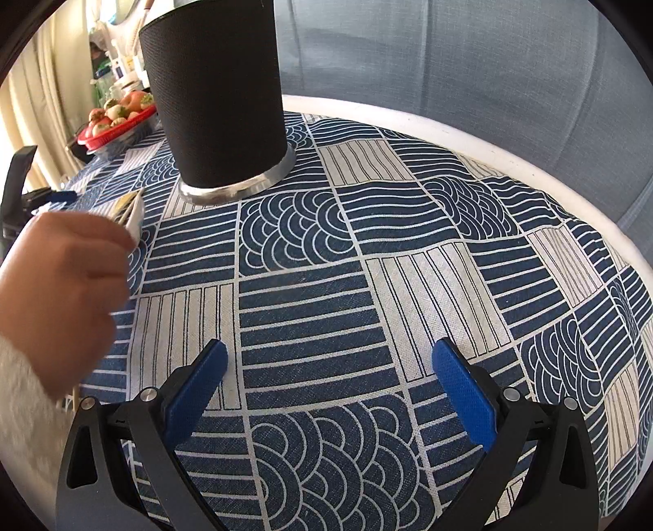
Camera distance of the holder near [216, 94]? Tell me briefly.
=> Along the camera's viewing axis, the holder near [216, 94] is 121 mm out.
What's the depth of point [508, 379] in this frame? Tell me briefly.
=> In camera coordinates, point [508, 379] has a depth of 97 mm.
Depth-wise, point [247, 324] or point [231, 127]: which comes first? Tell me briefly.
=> Weighing point [247, 324] against point [231, 127] for camera distance, the nearer is point [247, 324].
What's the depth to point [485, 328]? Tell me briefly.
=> The distance between the lens and point [485, 328] is 115 mm.
